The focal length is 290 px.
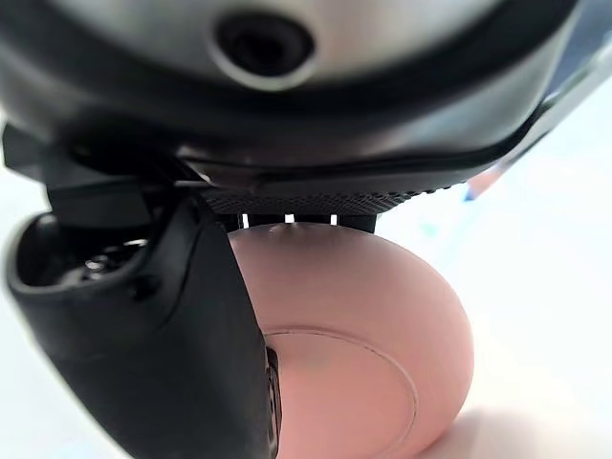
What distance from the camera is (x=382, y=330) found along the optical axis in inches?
5.04

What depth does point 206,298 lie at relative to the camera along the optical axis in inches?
2.35

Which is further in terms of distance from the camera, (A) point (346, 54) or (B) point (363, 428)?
(B) point (363, 428)

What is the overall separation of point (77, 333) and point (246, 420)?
4.7 cm

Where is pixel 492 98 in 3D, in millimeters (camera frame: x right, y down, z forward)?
(35, -27, 54)

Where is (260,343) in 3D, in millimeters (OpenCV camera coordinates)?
(-13, 31, 87)

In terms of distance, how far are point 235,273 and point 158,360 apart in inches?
1.03

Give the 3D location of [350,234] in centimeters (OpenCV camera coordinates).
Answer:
(2.0, -0.2, 12.6)

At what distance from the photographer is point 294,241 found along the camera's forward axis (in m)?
0.125

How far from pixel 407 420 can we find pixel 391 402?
18mm

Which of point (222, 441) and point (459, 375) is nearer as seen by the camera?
point (222, 441)

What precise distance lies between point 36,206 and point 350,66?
67.0cm

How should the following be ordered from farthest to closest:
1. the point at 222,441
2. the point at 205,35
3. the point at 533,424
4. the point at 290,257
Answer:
the point at 533,424, the point at 290,257, the point at 222,441, the point at 205,35

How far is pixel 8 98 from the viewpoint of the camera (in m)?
0.052

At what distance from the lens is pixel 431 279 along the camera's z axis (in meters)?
0.136

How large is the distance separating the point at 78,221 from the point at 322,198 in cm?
5.4

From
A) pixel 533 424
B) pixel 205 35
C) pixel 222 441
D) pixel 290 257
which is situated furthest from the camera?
pixel 533 424

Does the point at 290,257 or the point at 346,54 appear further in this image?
the point at 290,257

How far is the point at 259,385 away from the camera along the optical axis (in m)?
0.081

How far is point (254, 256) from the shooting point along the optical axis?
0.395 ft

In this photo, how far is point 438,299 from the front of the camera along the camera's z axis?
0.450 feet

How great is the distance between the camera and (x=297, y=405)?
14.3cm

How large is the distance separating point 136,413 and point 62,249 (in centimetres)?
3.3
